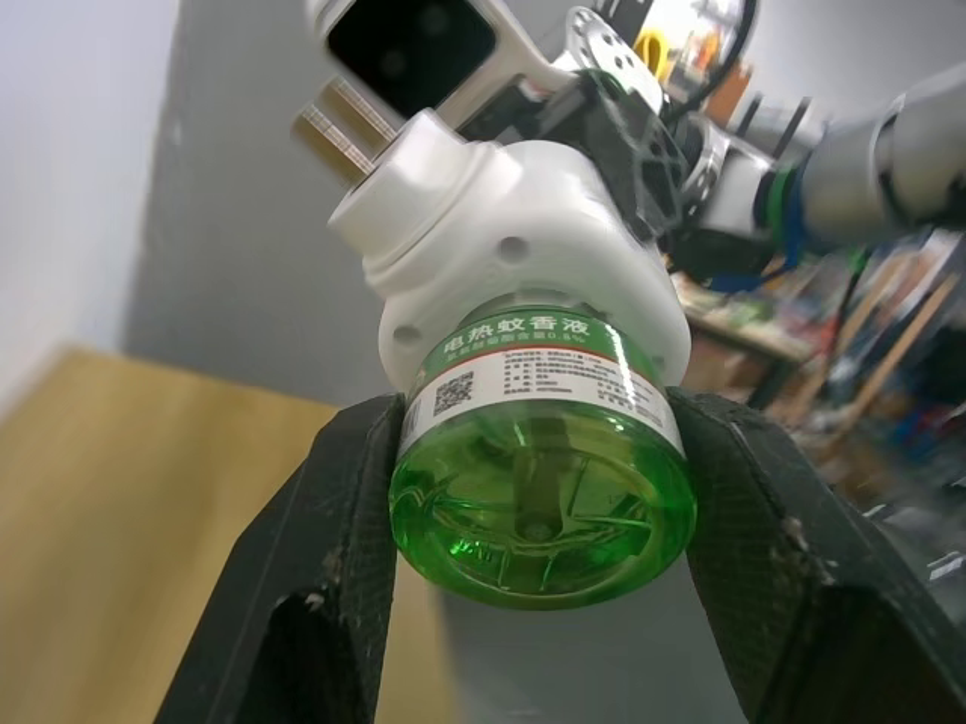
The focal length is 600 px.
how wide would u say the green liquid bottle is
0.037 metres

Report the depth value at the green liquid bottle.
0.077 metres

